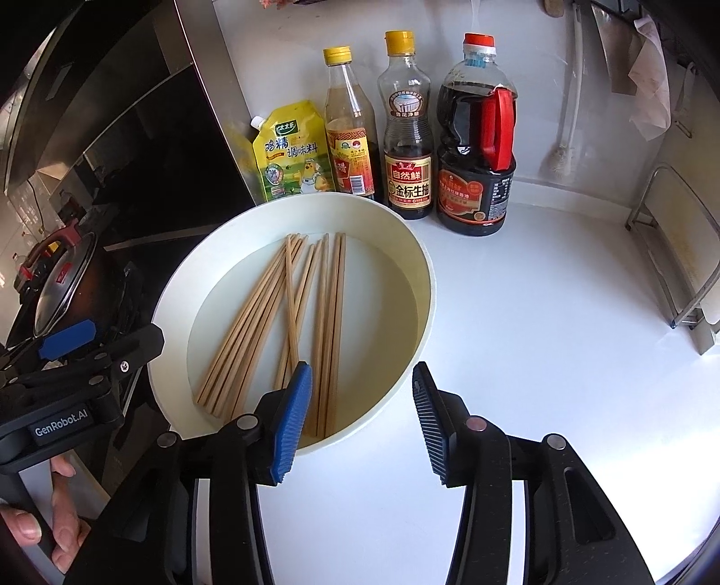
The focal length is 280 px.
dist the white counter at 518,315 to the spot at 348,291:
18.7cm
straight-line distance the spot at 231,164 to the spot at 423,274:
31.9cm
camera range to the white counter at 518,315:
26.8cm
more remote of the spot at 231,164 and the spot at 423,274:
the spot at 231,164
